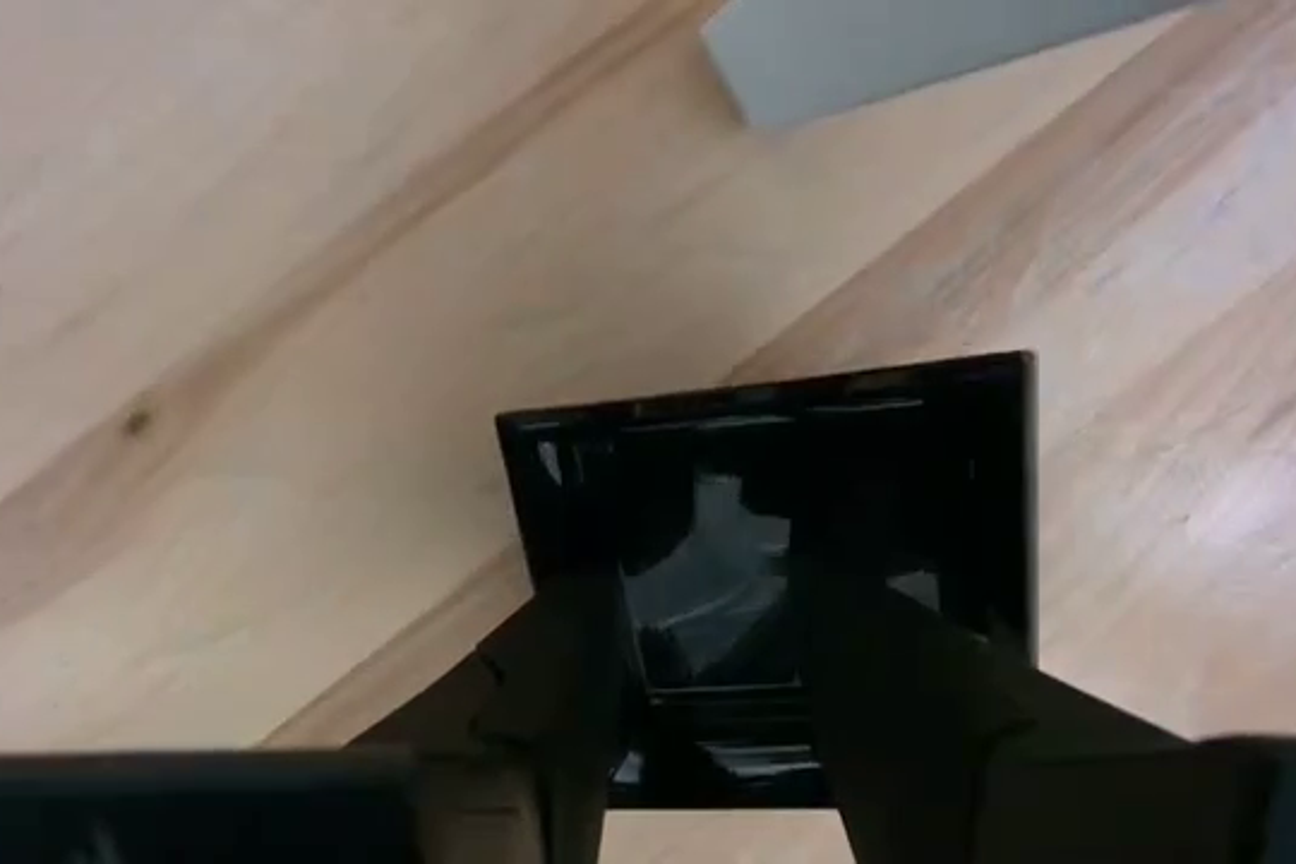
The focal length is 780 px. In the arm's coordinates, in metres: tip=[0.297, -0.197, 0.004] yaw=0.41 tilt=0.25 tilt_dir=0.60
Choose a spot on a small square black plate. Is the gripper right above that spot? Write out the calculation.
Small square black plate: pixel (920, 490)
Going straight down, the gripper lands at: (695, 575)
Offset right in the image: about 0.023 m
Offset up in the image: about 0.017 m
Image right, in the arm's axes = (cos(yaw), sin(yaw)) = (cos(0.41), sin(0.41)) = (0.917, 0.399)
Image up, in the arm's axes = (-sin(yaw), cos(yaw)) = (-0.399, 0.917)
Move = offset right * image right + offset up * image up = 0.023 * (0.917, 0.399) + 0.017 * (-0.399, 0.917) = (0.014, 0.025) m
Target = tip + move = (0.297, -0.197) + (0.014, 0.025) = (0.311, -0.172) m
Distance to move = sqrt(0.014^2 + 0.025^2) = 0.029 m
Lined up (within 0.02 m)? 0.029 >= 0.02, so no
